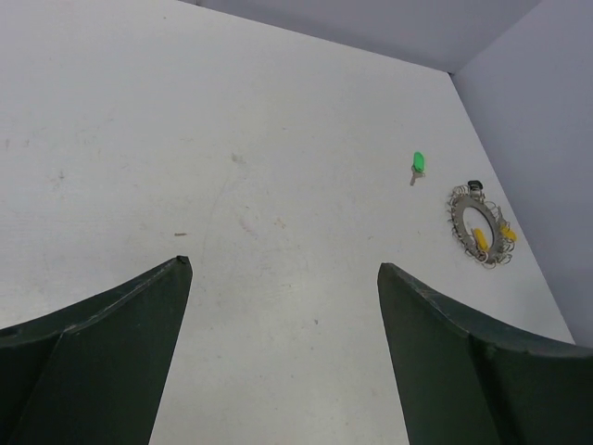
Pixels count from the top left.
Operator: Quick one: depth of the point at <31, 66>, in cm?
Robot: Roughly 37.6 centimeters
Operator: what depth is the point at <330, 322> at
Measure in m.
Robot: Roughly 0.440 meters
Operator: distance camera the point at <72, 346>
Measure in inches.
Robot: Roughly 2.9 inches
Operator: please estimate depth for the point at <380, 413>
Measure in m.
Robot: Roughly 0.426 meters
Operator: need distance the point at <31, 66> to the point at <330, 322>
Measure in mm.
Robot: Roughly 430 millimeters
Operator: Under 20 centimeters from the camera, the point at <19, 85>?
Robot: No
